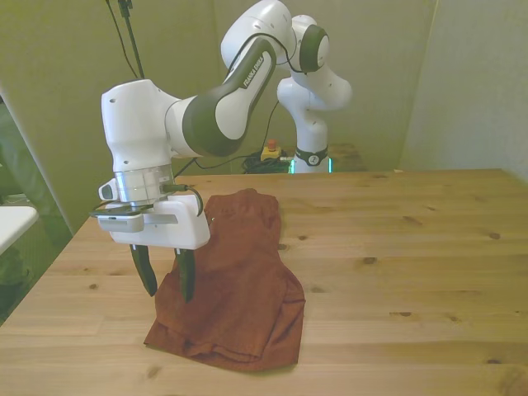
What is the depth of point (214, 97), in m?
0.463
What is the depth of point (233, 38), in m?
0.583
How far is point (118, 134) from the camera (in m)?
0.457
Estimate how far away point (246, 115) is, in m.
0.505
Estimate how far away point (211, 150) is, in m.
0.478
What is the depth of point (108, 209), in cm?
54.4
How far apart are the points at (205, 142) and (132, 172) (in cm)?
11.5
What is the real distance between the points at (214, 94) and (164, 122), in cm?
10.2
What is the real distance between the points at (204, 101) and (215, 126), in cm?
3.9
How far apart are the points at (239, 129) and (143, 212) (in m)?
0.200
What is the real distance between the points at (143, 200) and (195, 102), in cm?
16.7
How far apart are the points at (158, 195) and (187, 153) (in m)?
0.087
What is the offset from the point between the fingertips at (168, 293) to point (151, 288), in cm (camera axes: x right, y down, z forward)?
-3.6, -0.3, 1.8
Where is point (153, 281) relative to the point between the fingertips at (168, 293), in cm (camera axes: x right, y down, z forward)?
-3.4, -1.4, 2.2
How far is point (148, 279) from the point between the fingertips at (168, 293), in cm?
4.7
